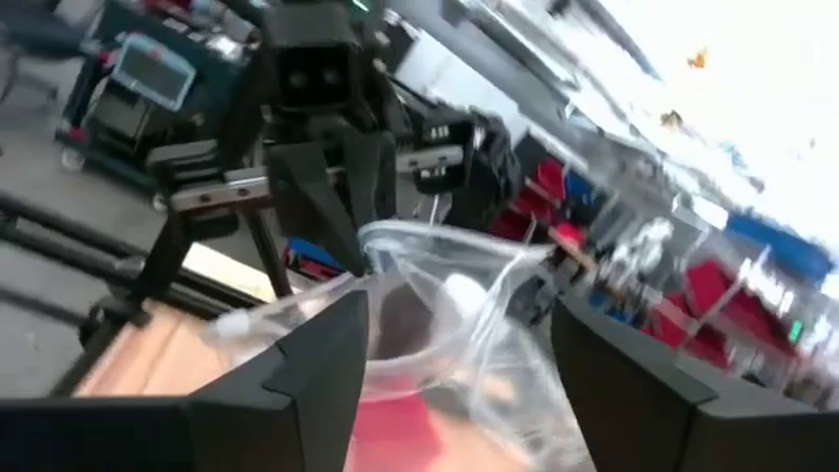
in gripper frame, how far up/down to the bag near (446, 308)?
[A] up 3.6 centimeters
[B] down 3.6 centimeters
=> B
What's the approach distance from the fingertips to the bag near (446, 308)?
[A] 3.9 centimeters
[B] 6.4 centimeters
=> B
